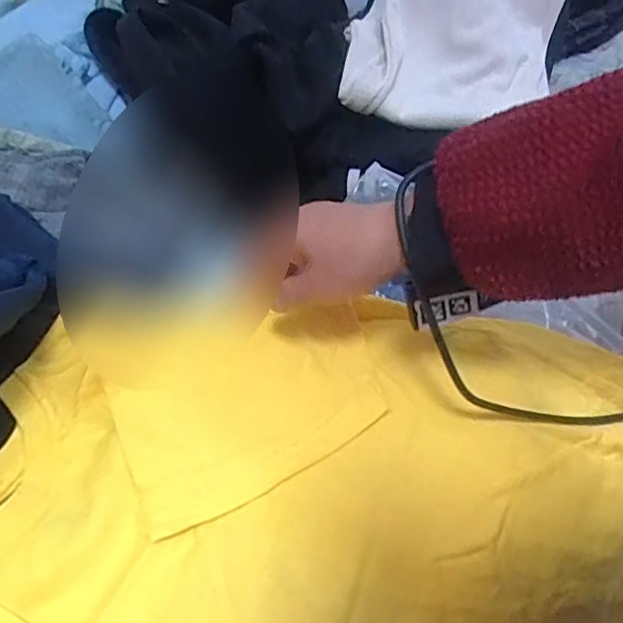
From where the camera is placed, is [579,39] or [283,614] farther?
[579,39]

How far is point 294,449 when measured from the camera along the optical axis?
15.92 inches

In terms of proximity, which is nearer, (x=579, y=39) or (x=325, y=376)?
(x=325, y=376)

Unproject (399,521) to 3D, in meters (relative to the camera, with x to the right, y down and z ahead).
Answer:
(0.050, 0.114, 0.358)

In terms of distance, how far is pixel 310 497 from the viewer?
37.9cm

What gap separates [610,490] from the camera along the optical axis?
1.274 ft

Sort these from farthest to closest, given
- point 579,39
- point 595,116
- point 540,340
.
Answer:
point 579,39, point 540,340, point 595,116

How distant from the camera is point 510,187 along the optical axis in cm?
29.5

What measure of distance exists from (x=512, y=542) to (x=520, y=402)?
8.7 cm

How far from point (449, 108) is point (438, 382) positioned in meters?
0.268

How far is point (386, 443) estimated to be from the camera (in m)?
0.393

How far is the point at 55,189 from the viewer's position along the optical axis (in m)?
0.509

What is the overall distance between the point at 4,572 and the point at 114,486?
6.8cm

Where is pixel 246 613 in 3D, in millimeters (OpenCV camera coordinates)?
(-32, 152, 346)

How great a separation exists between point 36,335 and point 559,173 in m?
0.363

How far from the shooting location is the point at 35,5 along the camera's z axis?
645mm

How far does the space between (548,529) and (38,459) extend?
31.5 centimetres

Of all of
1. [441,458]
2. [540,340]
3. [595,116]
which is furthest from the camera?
[540,340]

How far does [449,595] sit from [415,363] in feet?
0.453

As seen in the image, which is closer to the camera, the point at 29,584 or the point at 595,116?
the point at 595,116

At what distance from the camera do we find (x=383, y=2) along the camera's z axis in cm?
58.5

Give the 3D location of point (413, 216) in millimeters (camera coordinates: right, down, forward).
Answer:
(58, -54, 344)

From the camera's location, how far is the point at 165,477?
0.408 metres
